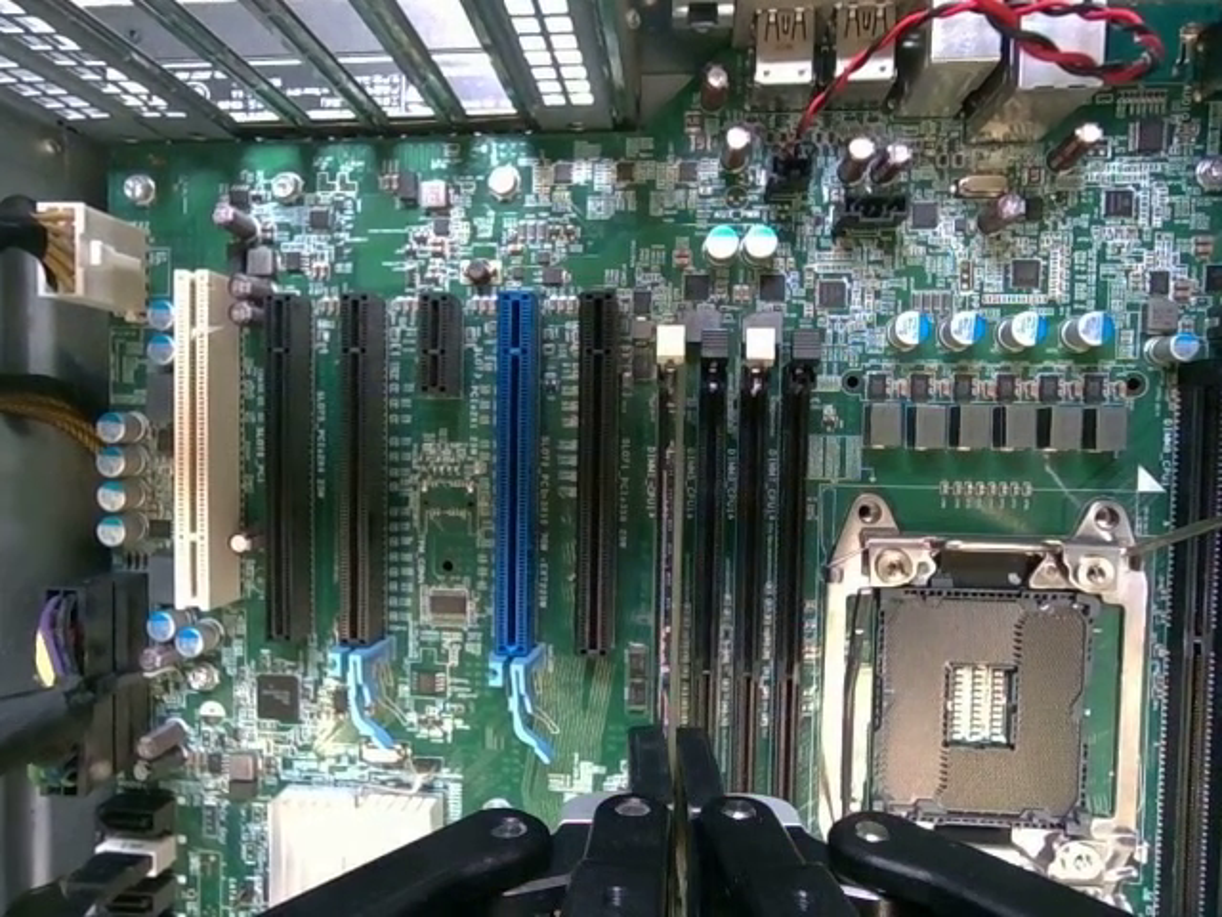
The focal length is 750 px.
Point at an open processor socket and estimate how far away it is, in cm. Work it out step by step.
Pixel: (982, 690)
Edges: (824, 695), (1143, 703)
Size in the image = √((1143 − 824)² + (703 − 695)²) = 319 px
True size ≈ 7.7 cm
Depth = focal length × true size ÷ size in the image = 750 × 7.7 ÷ 319 = 18.1 cm
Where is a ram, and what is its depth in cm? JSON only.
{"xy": [671, 554], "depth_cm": 18.9}
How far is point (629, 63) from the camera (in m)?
0.170
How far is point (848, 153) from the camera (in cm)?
17.6
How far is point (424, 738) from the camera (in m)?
0.201
